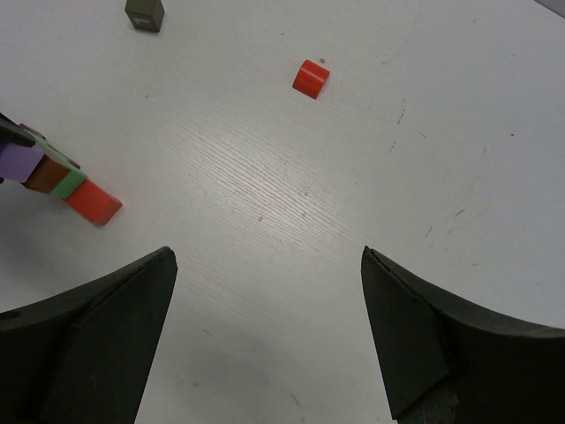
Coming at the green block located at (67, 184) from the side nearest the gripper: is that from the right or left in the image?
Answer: Right
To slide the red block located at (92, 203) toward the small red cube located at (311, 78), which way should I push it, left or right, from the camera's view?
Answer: Right
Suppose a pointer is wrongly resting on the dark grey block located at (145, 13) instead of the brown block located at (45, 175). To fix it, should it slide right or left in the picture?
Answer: Left
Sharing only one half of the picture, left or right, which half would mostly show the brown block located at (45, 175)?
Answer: Left
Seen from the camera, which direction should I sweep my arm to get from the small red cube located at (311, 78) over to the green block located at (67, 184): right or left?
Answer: Left
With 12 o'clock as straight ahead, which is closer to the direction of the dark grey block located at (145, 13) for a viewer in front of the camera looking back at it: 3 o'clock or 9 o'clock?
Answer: 3 o'clock
